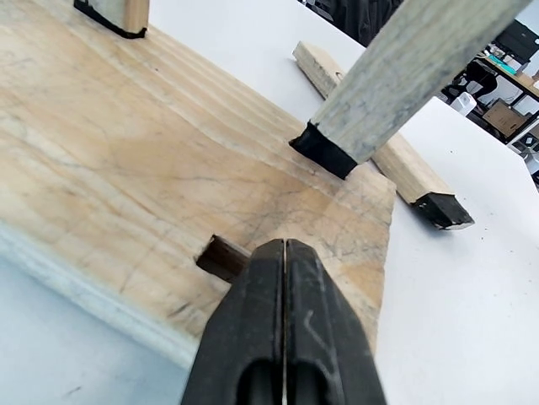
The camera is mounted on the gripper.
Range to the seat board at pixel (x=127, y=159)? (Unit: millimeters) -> The camera is 97 millimeters from the seat board at pixel (x=127, y=159).
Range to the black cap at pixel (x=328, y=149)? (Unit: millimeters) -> The camera is 145 millimeters from the black cap at pixel (x=328, y=149).
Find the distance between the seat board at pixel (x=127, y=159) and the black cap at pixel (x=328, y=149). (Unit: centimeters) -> Around 10 centimeters.
